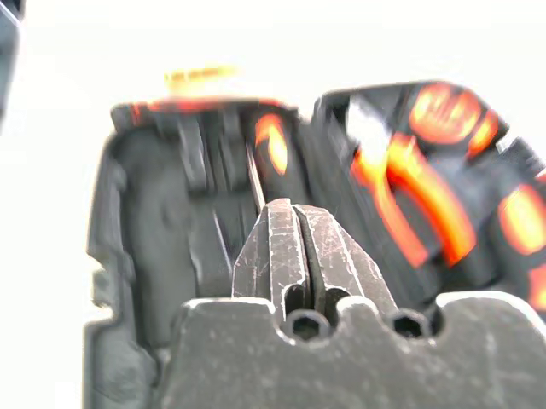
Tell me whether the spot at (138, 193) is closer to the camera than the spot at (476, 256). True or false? False
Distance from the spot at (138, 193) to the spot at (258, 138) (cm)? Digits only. 8.4
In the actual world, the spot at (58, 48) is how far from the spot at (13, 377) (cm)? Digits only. 26.9
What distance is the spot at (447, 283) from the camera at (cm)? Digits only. 18.1
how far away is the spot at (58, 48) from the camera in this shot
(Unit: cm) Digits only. 29.9
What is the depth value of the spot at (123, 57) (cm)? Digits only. 29.5
